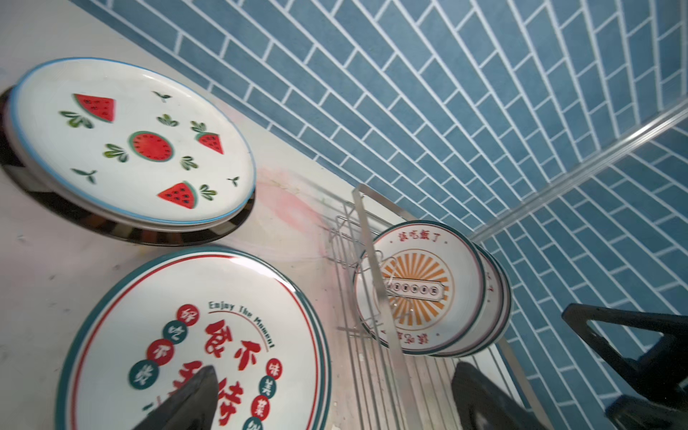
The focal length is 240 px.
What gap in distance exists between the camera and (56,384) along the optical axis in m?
0.159

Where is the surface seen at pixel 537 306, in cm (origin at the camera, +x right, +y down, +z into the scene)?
(58.4, 19.1, 69.1)

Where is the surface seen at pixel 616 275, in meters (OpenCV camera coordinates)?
(0.695, 0.090, 0.593)

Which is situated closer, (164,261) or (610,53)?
(164,261)

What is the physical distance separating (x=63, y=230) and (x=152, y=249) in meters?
0.062

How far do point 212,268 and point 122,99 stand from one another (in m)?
0.211

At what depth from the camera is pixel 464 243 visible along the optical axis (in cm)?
32.5

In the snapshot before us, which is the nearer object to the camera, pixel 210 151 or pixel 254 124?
pixel 210 151

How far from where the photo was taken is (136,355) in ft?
0.579

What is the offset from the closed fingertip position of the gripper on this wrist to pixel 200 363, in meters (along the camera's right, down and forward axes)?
(-0.112, 0.050, 0.109)

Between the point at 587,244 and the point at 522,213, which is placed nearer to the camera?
the point at 587,244

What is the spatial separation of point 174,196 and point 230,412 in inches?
7.98

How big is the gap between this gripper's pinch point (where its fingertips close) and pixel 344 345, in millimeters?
255

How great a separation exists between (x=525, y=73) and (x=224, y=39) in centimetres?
59.4

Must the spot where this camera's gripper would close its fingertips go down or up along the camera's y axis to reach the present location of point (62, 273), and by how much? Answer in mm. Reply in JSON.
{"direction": "up", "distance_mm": 24}

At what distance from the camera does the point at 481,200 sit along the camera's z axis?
2.519ft

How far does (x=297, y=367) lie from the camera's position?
0.255 meters

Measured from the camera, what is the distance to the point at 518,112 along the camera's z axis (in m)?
0.564

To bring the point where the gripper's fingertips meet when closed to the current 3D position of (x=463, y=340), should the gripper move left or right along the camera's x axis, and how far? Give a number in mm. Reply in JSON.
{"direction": "right", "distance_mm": 177}

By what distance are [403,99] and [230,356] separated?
0.536 metres

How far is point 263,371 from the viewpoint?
9.21 inches

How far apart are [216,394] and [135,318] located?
0.466 ft

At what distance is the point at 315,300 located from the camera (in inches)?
13.45

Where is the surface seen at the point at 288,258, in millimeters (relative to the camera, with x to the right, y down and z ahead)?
(-67, 33, 352)

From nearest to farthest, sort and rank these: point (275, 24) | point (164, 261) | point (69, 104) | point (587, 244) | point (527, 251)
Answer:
point (164, 261) < point (69, 104) < point (275, 24) < point (587, 244) < point (527, 251)

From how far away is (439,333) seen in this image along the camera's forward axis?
298 mm

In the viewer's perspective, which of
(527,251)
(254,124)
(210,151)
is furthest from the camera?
(527,251)
